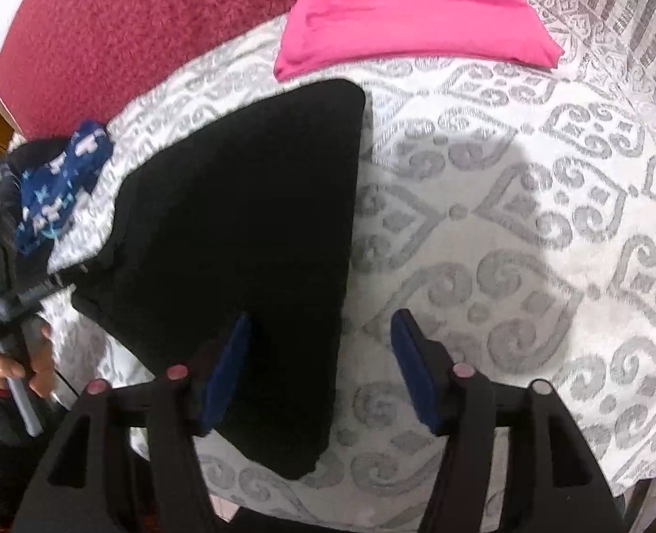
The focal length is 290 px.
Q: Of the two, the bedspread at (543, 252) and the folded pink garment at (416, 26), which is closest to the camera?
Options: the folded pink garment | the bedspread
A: the bedspread
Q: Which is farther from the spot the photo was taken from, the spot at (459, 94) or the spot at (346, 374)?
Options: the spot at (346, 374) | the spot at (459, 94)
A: the spot at (459, 94)
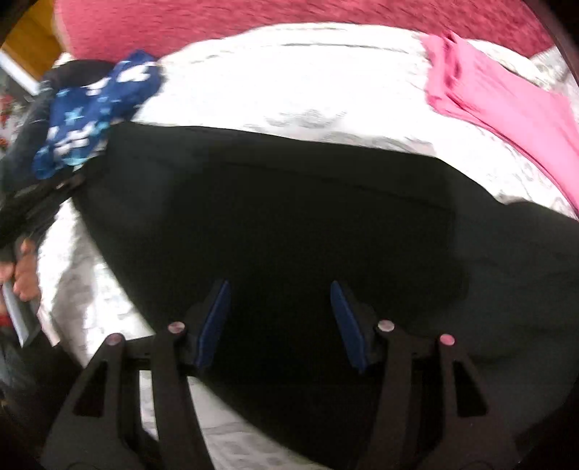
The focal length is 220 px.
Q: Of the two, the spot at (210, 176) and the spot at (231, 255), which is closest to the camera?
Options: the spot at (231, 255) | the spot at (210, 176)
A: the spot at (231, 255)
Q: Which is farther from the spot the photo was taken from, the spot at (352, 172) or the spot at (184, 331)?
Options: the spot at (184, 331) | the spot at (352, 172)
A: the spot at (352, 172)
